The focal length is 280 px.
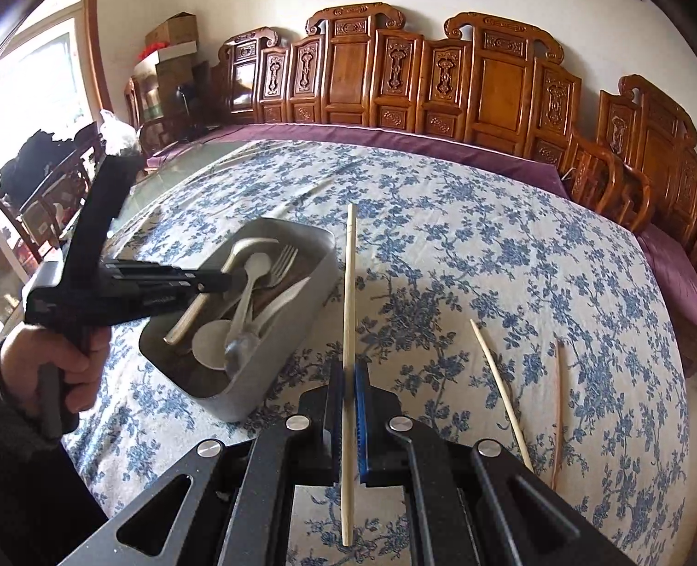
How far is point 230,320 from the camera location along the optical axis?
0.28m

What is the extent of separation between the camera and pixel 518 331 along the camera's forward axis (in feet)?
0.84

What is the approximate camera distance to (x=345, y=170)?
53.0 centimetres

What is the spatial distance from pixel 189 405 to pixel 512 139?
1.30m

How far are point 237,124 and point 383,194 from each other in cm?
154.2

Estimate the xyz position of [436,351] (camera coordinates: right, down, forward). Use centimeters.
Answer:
(8.2, 6.3, 25.0)

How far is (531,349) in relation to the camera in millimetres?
240

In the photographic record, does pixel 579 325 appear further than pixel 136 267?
Yes

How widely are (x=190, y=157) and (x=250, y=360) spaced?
842 mm

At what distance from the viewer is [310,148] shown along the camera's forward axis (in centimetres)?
64.7

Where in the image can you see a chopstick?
(348, 310)

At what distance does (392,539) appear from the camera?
0.14m

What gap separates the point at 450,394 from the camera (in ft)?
0.71

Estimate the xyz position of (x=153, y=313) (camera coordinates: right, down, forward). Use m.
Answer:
(-0.120, 0.017, 0.144)

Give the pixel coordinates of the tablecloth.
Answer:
(487,245)

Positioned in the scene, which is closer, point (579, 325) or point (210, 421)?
point (210, 421)

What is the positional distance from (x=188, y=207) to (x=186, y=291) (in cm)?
40.4

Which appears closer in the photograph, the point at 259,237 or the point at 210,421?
the point at 210,421

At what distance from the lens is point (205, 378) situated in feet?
0.77
